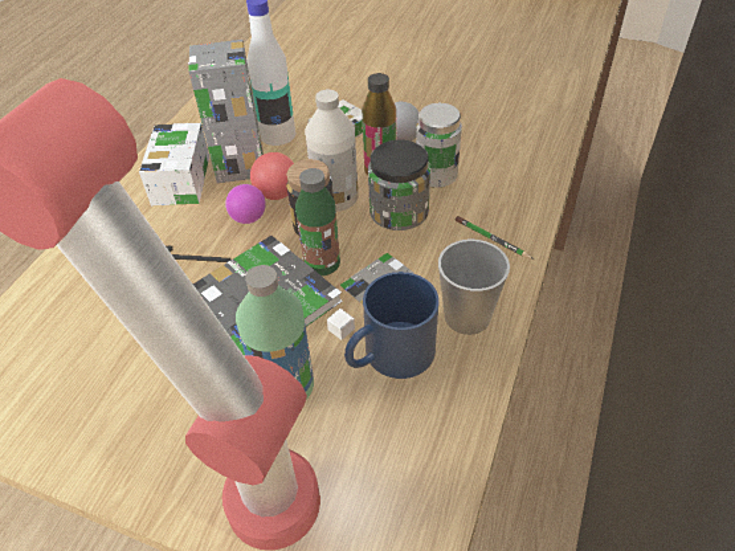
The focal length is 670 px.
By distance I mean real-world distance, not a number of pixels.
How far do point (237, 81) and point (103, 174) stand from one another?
549mm

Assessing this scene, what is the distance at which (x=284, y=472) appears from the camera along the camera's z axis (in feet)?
1.989

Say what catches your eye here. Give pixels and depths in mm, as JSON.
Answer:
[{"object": "jar", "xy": [440, 141], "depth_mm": 943}, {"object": "bottle", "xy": [378, 115], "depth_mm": 948}, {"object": "block", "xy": [341, 323], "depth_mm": 815}, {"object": "ball", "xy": [245, 204], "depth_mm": 933}]

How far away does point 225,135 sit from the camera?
0.976 metres

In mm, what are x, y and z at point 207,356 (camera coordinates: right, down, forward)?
(-117, 59, 490)

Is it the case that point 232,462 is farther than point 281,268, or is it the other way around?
point 281,268

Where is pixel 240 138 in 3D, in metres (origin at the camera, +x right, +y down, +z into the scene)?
(-0.187, -0.201, 0.984)

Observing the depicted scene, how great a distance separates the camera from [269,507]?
24.88 inches

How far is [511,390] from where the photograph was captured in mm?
774

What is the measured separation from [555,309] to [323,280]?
121.1cm

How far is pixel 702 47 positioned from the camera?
155.2 centimetres

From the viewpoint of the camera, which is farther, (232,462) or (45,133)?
(232,462)

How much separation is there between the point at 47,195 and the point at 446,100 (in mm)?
896

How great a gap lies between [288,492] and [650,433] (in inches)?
23.62

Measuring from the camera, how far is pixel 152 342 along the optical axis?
470mm

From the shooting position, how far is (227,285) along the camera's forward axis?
871 millimetres

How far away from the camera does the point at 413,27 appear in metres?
1.345

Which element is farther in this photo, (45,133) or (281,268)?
(281,268)
